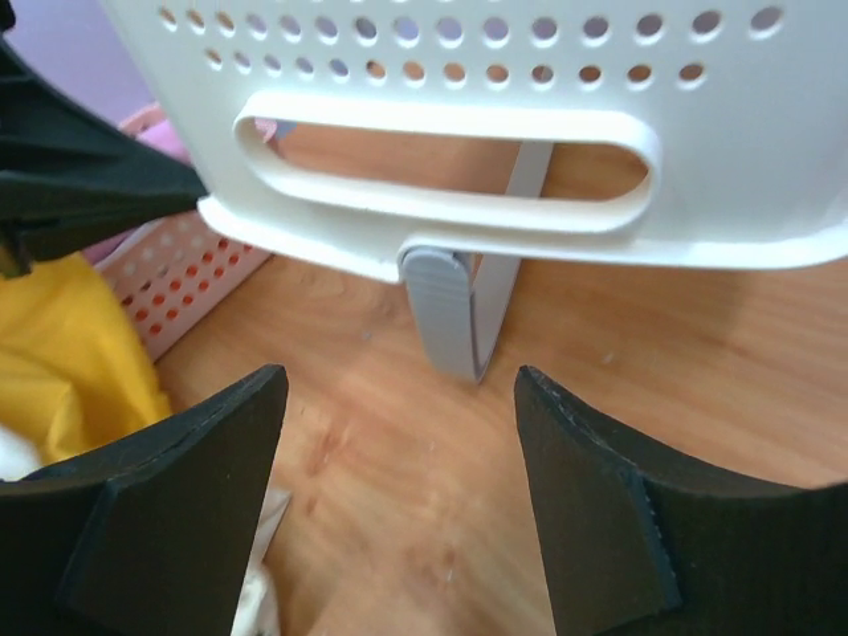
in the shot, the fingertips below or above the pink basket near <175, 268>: below
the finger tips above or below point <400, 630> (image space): above
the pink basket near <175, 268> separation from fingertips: 26 cm
